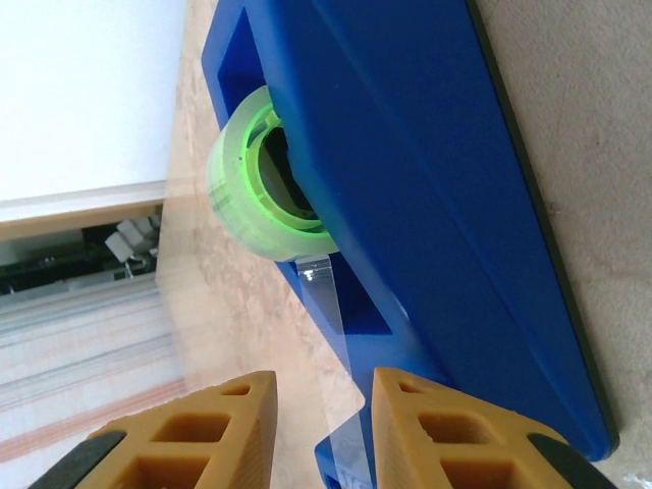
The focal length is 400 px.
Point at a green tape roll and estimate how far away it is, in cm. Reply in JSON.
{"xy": [259, 203], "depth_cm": 9.4}
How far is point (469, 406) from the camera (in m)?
0.07
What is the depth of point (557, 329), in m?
0.10
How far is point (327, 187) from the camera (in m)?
0.09
